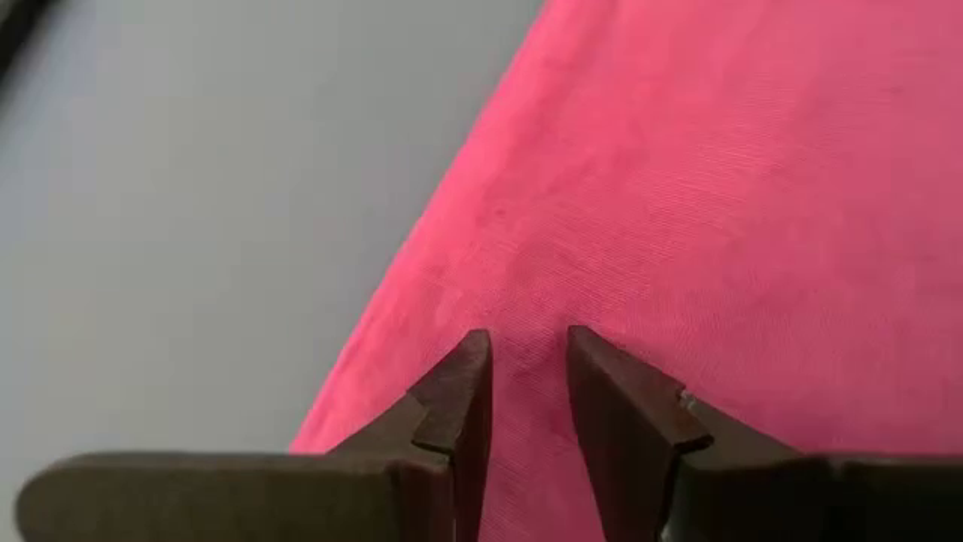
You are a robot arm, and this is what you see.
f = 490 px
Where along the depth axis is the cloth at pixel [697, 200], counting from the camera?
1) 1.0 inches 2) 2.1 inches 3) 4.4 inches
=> 3)
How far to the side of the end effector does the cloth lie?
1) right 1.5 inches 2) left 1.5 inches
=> 1)
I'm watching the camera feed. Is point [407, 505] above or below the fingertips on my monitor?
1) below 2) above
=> 1)
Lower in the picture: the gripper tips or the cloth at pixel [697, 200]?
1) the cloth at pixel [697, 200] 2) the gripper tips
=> 2)
